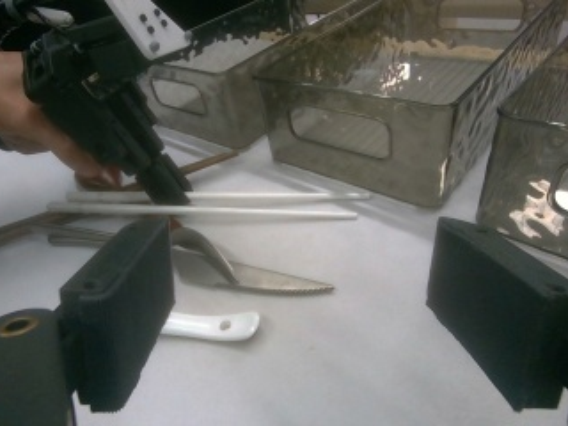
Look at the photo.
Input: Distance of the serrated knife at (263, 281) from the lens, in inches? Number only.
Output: 9.2
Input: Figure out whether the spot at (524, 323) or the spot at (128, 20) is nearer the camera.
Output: spot at (524, 323)
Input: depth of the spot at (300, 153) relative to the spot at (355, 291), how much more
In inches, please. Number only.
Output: 3.5
